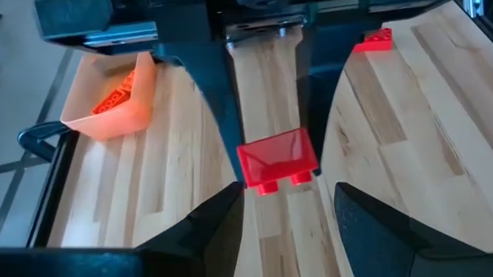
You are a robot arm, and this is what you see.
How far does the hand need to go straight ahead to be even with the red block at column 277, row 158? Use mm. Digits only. 11
